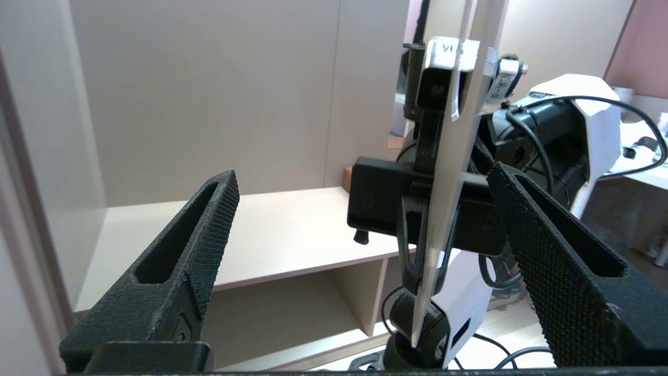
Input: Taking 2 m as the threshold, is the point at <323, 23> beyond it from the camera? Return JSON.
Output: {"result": false}
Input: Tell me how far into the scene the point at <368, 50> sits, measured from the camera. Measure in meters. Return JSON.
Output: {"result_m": 1.109}
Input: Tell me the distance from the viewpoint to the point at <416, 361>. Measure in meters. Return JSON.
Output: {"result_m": 0.409}
